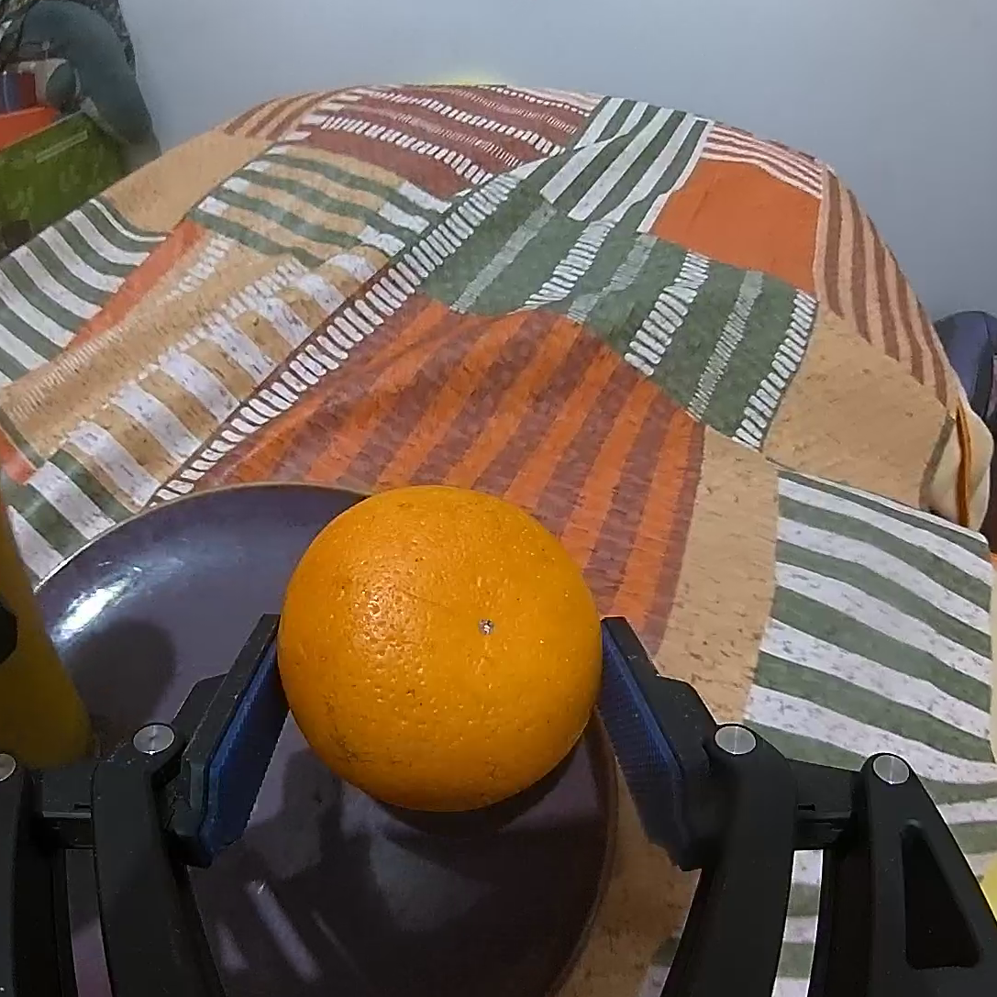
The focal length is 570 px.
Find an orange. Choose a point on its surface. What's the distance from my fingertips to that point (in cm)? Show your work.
Where the fingertips would meet: pixel (445, 645), depth ≈ 12.9 cm
Orange: pixel (437, 636), depth ≈ 8.6 cm
Forward = object depth − fingertip depth = 8.6 − 12.9 = -4.3 cm
Right of the fingertips ≈ -0.1 cm
Down from the fingertips ≈ -1.4 cm
Distance = √(forward² + right² + down²) = √((-4.3)² + (-0.1)² + (-1.4)²) = 4.5 cm
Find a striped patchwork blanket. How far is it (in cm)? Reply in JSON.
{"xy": [636, 322], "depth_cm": 25.2}
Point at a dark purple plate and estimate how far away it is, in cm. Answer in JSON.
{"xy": [371, 939], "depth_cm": 10.3}
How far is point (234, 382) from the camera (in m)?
0.23
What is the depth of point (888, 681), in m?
0.14
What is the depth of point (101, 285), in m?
0.30
